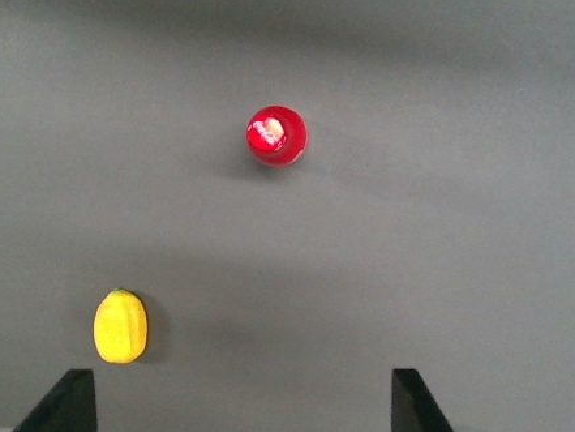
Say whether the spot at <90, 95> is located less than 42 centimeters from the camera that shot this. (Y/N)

N

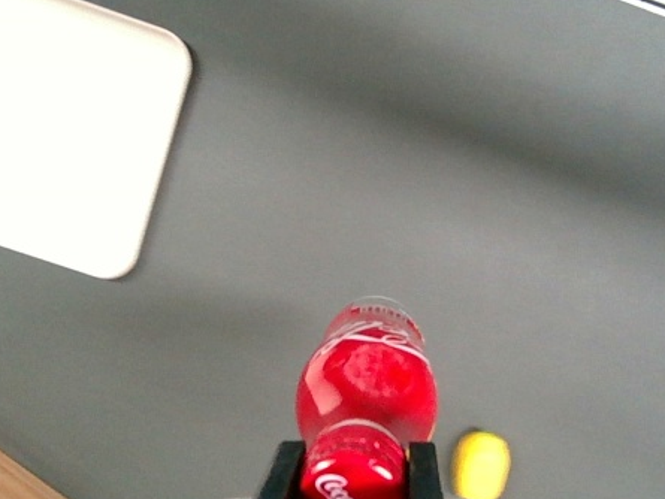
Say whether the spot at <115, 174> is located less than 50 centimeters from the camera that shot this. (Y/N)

N

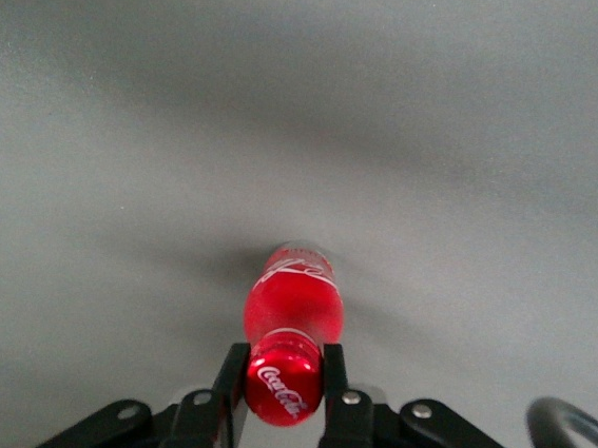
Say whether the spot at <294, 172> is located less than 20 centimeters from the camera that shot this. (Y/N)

N

